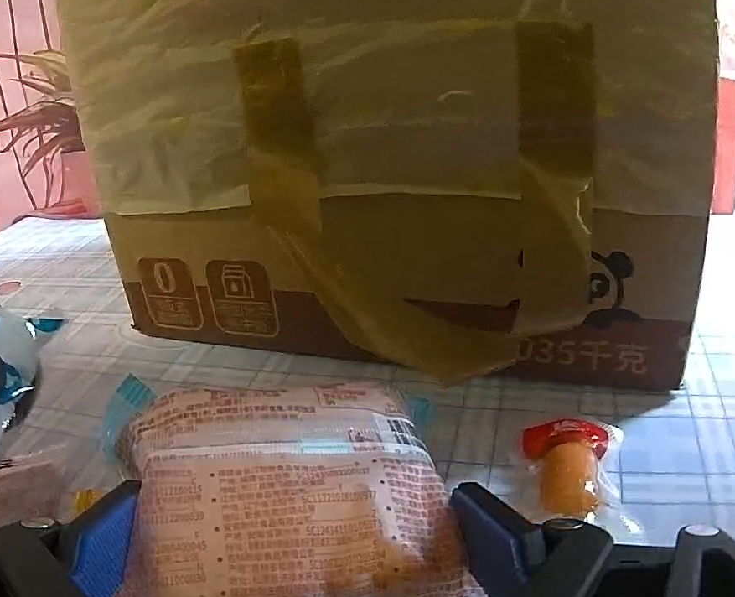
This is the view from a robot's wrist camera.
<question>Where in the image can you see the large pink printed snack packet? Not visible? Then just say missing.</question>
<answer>[296, 511]</answer>
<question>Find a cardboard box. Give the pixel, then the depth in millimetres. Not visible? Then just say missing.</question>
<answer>[388, 134], 234 mm</answer>
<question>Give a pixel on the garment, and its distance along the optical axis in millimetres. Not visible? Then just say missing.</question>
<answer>missing</answer>
